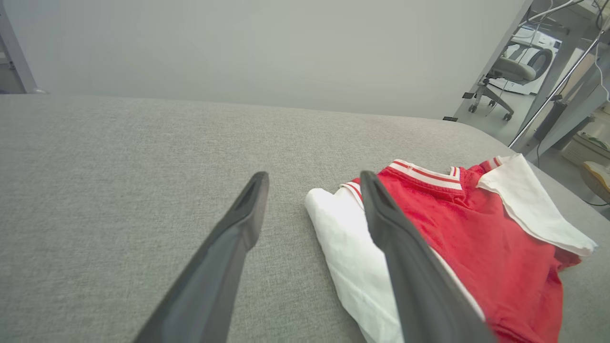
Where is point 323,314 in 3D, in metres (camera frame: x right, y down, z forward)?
(0.014, 0.106, 0.160)

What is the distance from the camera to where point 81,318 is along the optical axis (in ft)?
0.423

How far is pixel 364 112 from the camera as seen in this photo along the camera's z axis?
723 millimetres

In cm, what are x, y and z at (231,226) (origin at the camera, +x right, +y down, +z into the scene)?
(-2.3, 2.0, 7.4)

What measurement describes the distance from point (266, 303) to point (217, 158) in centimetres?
15.8

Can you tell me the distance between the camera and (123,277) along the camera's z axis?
0.492 ft

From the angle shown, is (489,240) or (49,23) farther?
(49,23)

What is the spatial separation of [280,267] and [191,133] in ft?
0.660

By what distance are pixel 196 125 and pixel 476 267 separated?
0.343 m

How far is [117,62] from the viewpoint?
1.693ft

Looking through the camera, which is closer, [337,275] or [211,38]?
[337,275]

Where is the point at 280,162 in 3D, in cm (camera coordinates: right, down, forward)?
(-2.7, -0.1, 27.5)

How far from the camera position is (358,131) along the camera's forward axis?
1.283 ft

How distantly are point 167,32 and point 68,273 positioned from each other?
52.3cm

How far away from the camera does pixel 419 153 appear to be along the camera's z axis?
1.209ft

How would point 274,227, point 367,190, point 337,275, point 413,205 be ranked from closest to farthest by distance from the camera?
point 367,190 → point 337,275 → point 274,227 → point 413,205

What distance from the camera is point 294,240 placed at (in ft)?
0.649

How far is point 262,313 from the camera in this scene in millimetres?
153

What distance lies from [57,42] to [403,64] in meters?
0.826

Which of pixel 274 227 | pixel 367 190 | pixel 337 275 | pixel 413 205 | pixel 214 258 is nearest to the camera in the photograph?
pixel 214 258

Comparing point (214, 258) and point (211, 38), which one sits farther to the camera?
point (211, 38)

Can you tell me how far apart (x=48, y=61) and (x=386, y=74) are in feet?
2.692

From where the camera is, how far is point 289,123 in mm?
364
